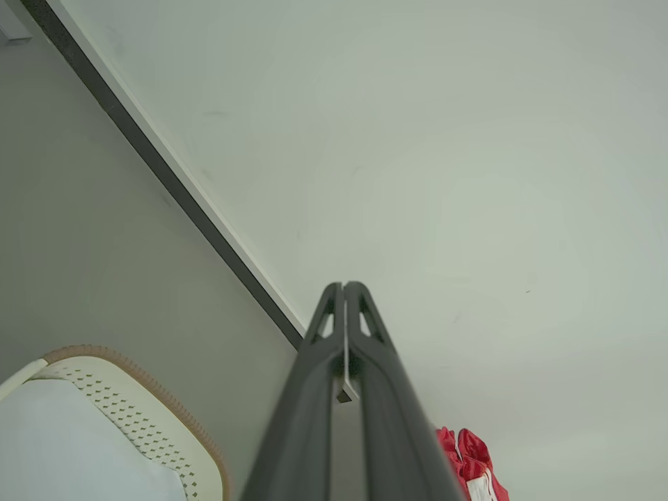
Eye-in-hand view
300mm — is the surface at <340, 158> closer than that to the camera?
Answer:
No.
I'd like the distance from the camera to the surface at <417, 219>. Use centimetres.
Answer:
67
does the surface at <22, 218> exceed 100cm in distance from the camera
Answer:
No.
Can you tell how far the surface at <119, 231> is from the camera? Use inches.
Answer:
23
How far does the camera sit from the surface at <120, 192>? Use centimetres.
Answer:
61
